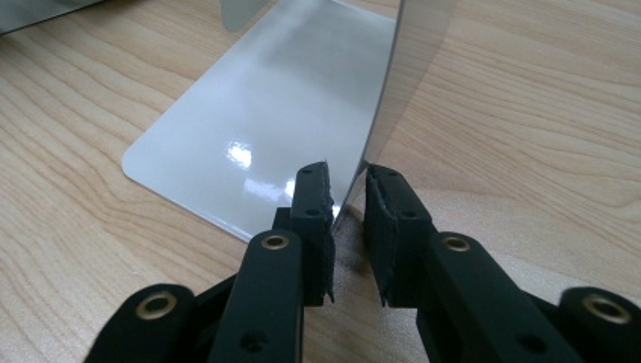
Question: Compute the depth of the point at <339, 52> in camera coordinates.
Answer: 159 mm.

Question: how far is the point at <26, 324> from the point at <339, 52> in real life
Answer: About 155 mm.

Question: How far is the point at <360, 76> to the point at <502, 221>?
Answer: My estimate is 85 mm.

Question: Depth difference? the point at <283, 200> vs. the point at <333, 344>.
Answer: The point at <283, 200> is farther by 23 mm.

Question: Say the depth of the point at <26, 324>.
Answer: The depth is 96 mm.

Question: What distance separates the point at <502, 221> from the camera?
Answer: Approximately 115 mm.

